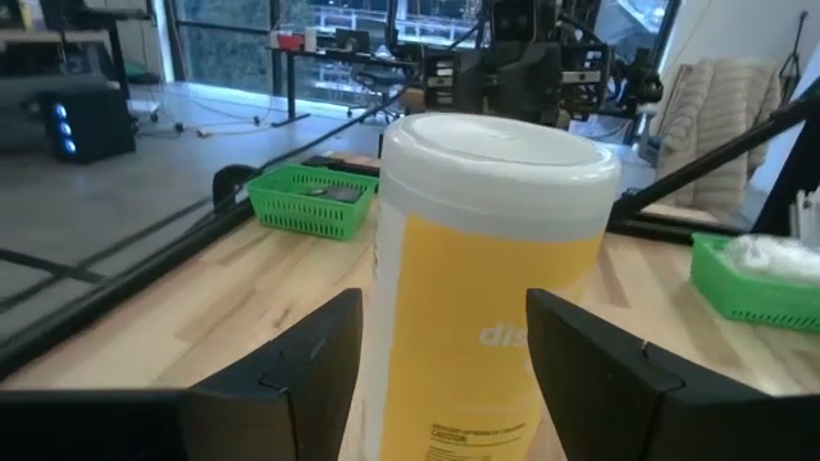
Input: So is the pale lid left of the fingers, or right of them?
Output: right
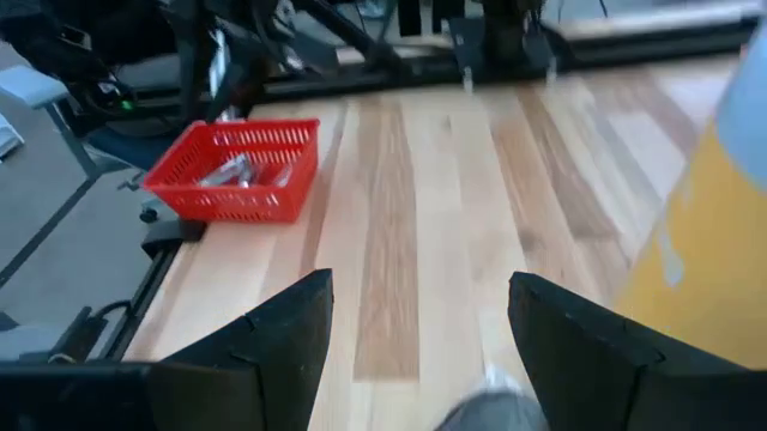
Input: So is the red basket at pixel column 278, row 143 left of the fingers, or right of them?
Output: left
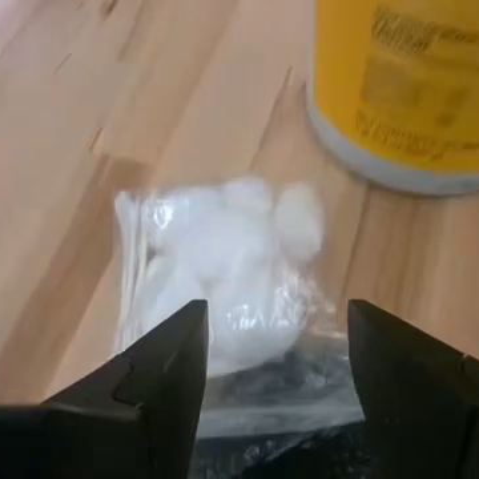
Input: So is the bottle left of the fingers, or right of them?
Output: right
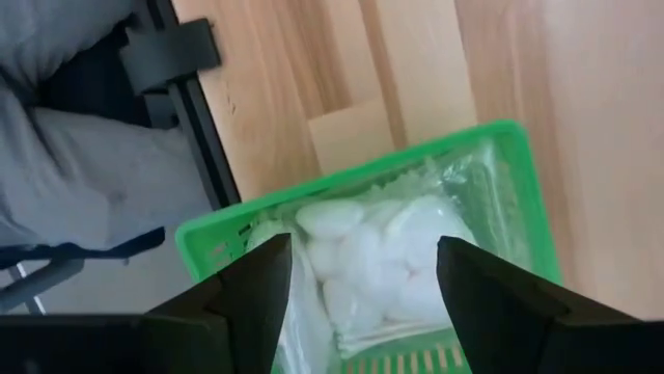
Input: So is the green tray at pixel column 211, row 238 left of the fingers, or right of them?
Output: left
